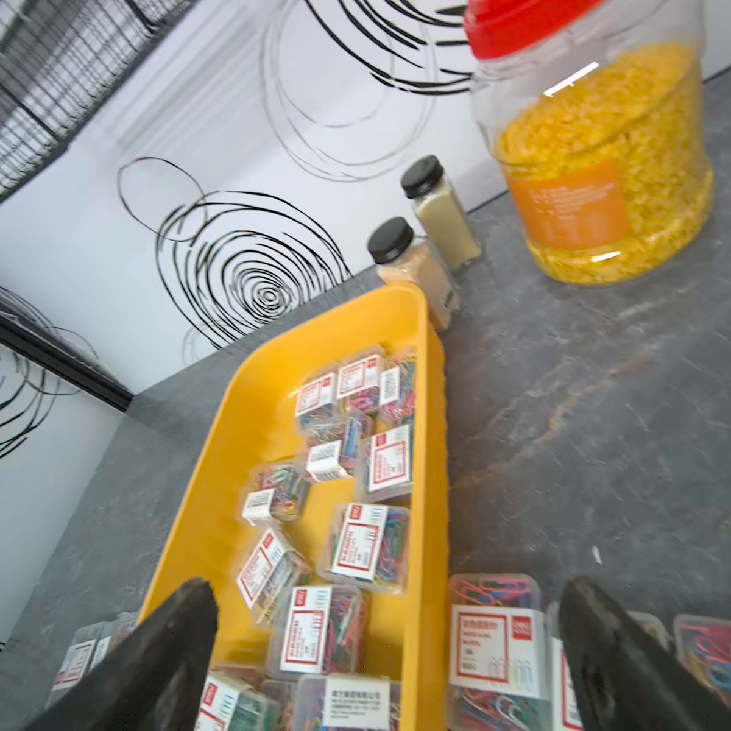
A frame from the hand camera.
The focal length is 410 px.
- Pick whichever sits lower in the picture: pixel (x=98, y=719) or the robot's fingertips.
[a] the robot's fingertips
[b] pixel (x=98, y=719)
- b
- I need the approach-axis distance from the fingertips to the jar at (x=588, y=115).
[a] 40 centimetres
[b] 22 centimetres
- b
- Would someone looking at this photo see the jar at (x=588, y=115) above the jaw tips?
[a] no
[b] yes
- b
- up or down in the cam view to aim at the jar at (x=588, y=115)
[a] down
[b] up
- b
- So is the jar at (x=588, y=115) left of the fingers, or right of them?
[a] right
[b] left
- a
